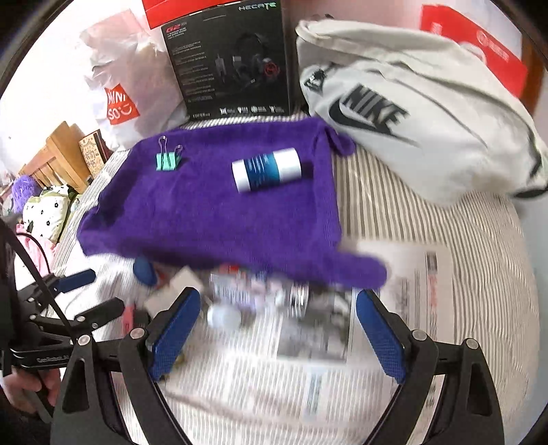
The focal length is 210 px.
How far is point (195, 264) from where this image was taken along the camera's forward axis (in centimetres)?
18.9

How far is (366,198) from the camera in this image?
0.23 m

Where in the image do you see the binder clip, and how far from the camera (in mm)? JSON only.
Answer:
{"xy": [168, 161], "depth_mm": 280}

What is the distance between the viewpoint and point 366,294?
0.10 m

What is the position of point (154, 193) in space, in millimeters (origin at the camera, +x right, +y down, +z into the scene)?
(-183, -58, 267)

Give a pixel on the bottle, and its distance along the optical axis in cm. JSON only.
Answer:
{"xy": [266, 168], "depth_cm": 22.2}

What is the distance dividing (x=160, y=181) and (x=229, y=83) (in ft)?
0.68

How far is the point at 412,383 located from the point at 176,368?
0.635ft

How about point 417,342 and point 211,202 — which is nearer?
point 417,342

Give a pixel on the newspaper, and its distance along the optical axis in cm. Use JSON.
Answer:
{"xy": [343, 342], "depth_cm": 15.7}

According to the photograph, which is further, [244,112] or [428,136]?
[244,112]

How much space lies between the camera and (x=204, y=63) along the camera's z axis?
0.26 m

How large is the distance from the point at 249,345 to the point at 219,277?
0.07 meters

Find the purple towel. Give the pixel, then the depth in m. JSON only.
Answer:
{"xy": [212, 205], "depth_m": 0.241}

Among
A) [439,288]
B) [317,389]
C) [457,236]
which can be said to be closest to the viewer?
[317,389]

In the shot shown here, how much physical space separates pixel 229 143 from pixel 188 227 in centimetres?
15.0

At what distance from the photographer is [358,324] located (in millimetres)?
163

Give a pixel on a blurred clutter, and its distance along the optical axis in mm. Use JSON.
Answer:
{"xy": [240, 294], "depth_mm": 160}

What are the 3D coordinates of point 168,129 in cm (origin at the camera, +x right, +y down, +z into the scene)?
(-23.2, -21.7, 36.0)

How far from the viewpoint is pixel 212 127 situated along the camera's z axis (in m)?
0.28

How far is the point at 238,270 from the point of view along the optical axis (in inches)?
6.79

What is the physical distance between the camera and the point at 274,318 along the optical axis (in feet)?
0.57
